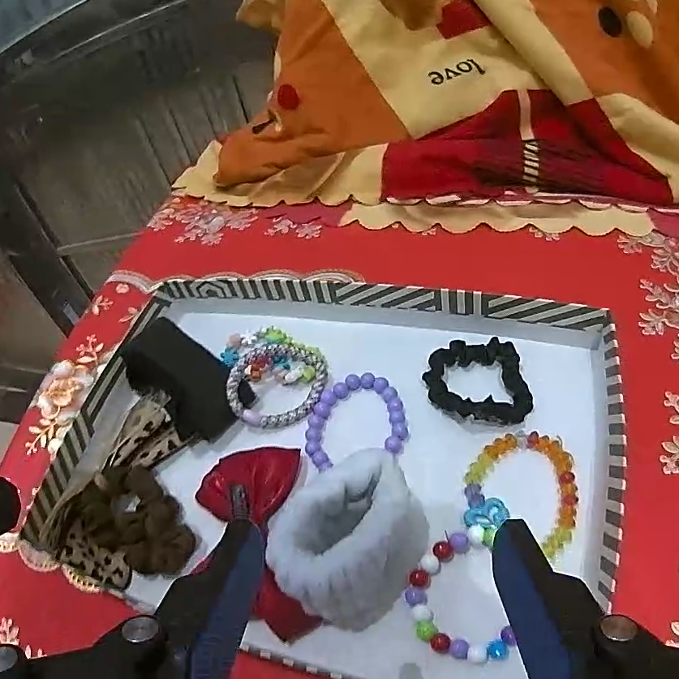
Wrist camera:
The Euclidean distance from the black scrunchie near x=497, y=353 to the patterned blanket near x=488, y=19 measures 15 in.
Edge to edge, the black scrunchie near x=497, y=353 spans 2 in.
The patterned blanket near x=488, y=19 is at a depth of 15 in.
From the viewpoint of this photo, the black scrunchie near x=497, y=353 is 12 in away.
